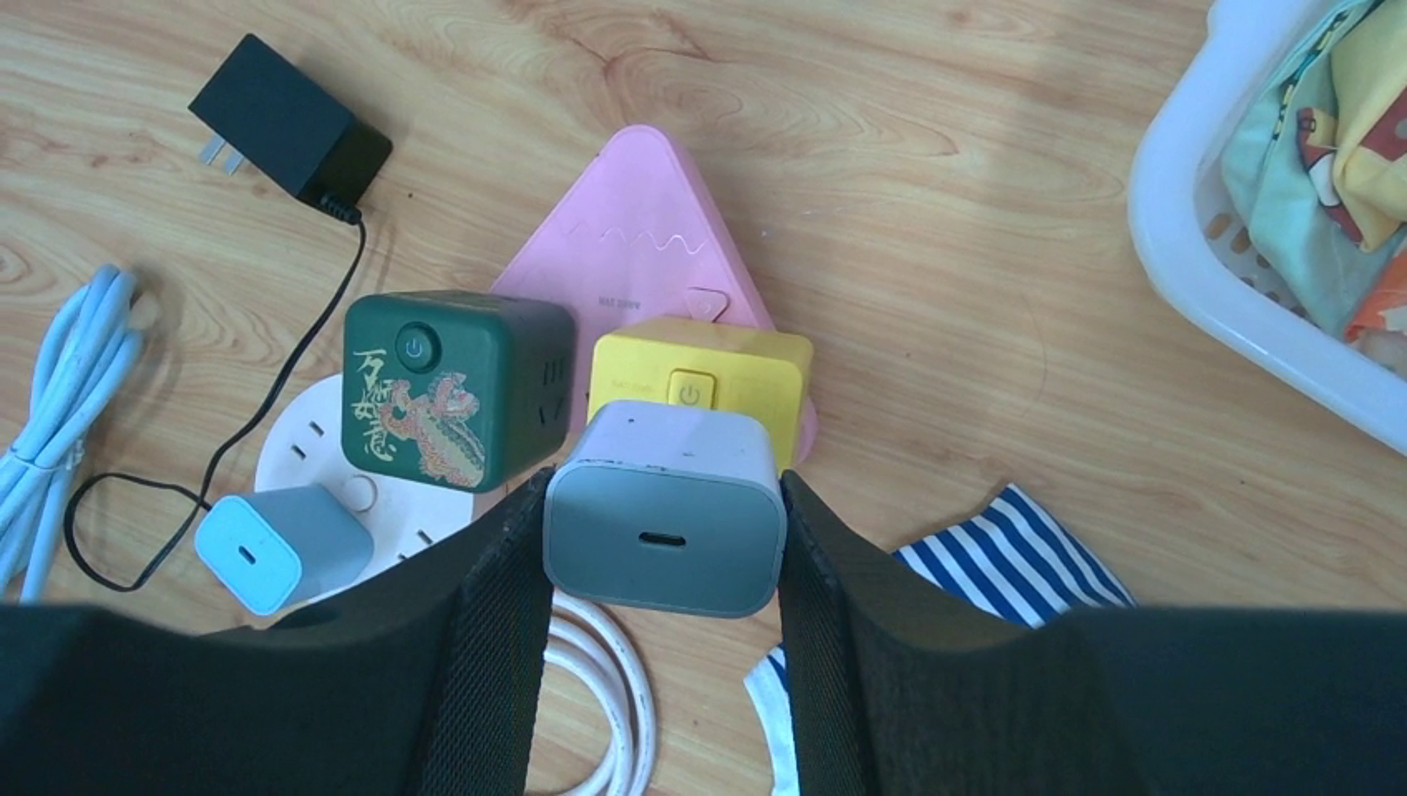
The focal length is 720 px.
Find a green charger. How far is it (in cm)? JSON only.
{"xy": [457, 355], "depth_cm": 21.1}
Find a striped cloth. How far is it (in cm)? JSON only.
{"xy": [1004, 559], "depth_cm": 25.0}
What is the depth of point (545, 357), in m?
0.23
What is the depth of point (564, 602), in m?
0.29
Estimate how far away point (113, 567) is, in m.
0.34
